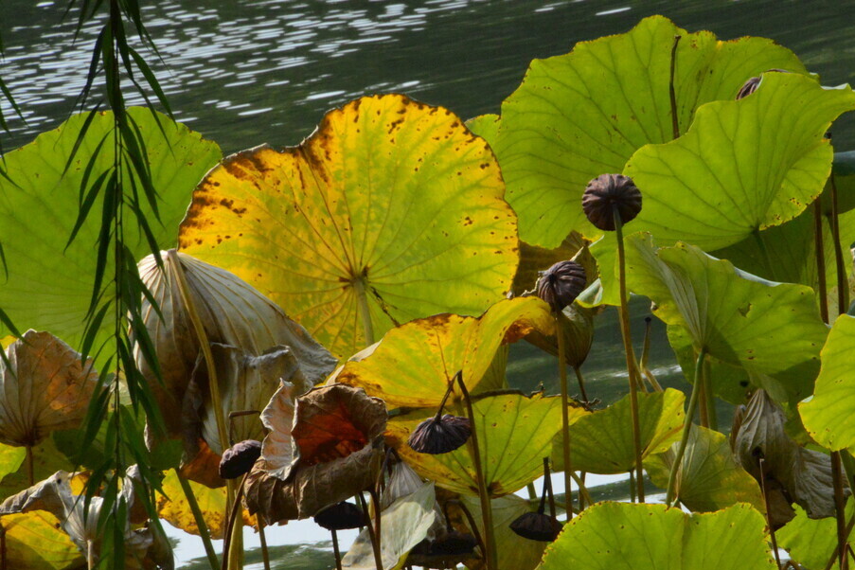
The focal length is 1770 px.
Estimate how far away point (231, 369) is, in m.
2.16
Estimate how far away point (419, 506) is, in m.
1.99
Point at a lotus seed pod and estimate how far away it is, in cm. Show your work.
Pixel: (440, 435)
Edges: (407, 444), (471, 426)
Size in pixels = sqrt((471 - 407)^2 + (444 - 426)^2) = 66 px
Real size: about 7.1 cm
Depth = focal length * real size / size in pixels = 1770 * 7.1 / 66 = 190.4 cm
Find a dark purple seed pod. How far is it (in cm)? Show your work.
Pixel: (443, 551)
Edges: (407, 560), (477, 542)
Size in pixels = sqrt((477 - 407)^2 + (560 - 542)^2) = 72 px
Real size: about 8.2 cm
Depth = focal length * real size / size in pixels = 1770 * 8.2 / 72 = 201.6 cm
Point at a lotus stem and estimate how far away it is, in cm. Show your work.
Pixel: (631, 360)
Edges: (615, 208), (642, 502)
Size in pixels = sqrt((642 - 615)^2 + (502 - 208)^2) = 295 px
Real size: about 35.4 cm
Depth = focal length * real size / size in pixels = 1770 * 35.4 / 295 = 212.4 cm
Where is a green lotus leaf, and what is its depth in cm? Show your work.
Pixel: (362, 222)
Edges: (182, 228), (513, 216)
Size in pixels = sqrt((513 - 182)^2 + (228 - 216)^2) = 331 px
Real size: about 45.0 cm
Depth = focal length * real size / size in pixels = 1770 * 45.0 / 331 = 240.6 cm
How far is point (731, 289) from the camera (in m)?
2.13
